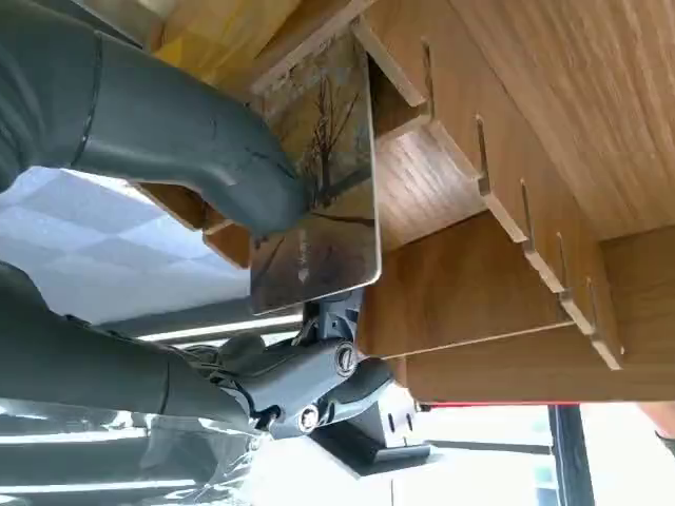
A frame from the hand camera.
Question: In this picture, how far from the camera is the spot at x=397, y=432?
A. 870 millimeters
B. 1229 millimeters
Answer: B

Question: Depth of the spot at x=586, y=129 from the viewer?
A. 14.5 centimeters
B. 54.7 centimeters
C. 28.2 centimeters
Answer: A

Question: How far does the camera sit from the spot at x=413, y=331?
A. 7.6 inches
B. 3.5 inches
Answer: A

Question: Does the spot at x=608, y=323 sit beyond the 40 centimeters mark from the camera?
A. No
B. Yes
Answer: A

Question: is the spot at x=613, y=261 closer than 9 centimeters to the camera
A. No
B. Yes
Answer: A

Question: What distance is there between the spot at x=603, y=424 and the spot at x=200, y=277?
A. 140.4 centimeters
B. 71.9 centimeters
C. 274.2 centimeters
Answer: C

